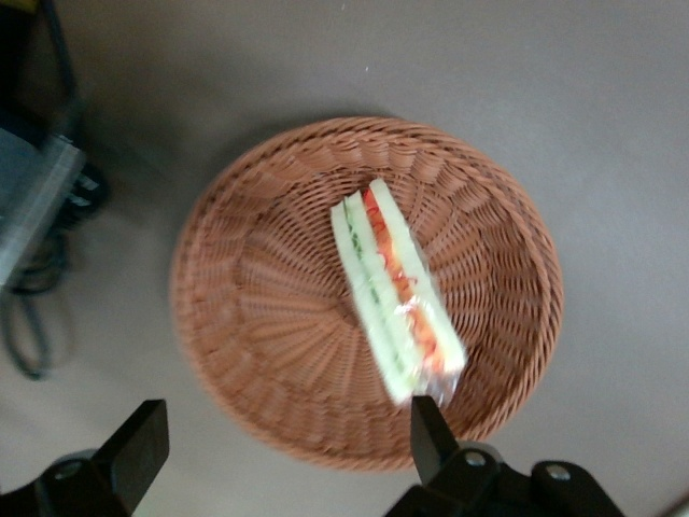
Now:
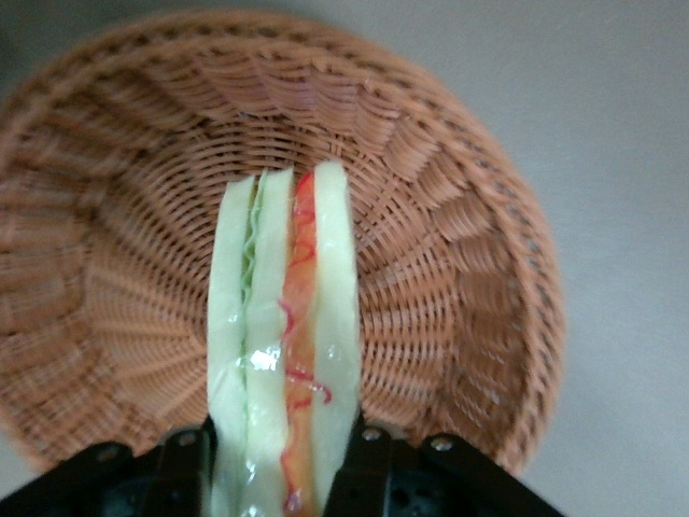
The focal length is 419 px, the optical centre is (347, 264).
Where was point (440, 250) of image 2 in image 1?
[464, 219]
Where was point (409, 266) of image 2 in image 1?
[447, 236]
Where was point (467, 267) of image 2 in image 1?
[484, 225]
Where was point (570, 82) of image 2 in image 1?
[515, 91]
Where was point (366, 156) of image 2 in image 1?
[400, 176]
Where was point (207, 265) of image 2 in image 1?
[318, 273]
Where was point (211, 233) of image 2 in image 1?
[315, 252]
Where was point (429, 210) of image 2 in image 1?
[449, 197]
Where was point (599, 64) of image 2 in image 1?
[530, 74]
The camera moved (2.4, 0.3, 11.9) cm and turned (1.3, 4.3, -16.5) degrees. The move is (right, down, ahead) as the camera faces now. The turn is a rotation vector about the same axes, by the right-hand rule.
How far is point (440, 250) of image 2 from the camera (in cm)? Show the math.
In image 1: (464, 219)
Lens distortion: small
Corrected for the turn = (464, 219) rotated by (-1.3, -4.3, 16.5) degrees = (437, 259)
Shift in y = 259 - 250 = 9 px, too small to triangulate
Depth ≈ 21.1 cm
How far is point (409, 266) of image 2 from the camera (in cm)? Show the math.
In image 1: (447, 236)
Lens distortion: small
Corrected for the turn = (447, 236) rotated by (-1.3, -4.3, 16.5) degrees = (417, 270)
Shift in x = 417 - 409 = 8 px, too small to triangulate
Depth ≈ 21.7 cm
